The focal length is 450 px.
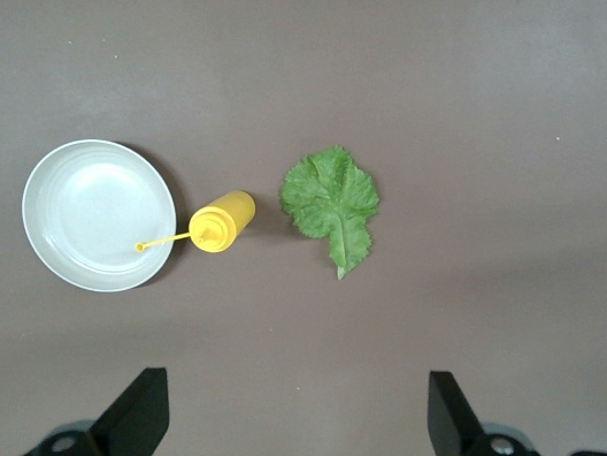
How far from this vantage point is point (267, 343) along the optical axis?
2.068 feet

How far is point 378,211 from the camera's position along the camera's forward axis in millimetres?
581

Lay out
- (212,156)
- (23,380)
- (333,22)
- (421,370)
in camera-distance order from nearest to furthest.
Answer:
(333,22) → (212,156) → (421,370) → (23,380)

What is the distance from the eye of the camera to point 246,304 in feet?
2.037

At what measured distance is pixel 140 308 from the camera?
0.632 meters

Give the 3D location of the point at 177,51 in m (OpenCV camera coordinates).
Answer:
(-0.156, -0.219, 0.556)

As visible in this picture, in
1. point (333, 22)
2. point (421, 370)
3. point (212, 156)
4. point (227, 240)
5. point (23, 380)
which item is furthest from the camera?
point (23, 380)

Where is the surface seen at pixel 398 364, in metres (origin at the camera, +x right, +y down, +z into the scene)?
(0.134, 0.192, 0.623)

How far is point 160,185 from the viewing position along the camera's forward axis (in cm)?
57.6

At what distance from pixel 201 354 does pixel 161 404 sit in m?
0.513

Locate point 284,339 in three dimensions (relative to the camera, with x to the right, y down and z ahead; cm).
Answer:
(-2.6, 15.5, 62.7)

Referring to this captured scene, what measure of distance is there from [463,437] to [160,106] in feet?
1.811

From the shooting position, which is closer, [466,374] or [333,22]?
[333,22]

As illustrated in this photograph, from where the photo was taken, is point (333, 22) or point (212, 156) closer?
point (333, 22)

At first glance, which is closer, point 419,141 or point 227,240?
point 227,240

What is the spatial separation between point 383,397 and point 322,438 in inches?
4.34

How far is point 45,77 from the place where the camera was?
576 mm

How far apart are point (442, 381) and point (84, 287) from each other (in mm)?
578

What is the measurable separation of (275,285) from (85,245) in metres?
0.259

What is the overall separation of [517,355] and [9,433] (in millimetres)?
750

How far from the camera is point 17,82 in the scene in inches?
22.82

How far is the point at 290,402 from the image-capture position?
64.7cm

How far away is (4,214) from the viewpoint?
619 millimetres
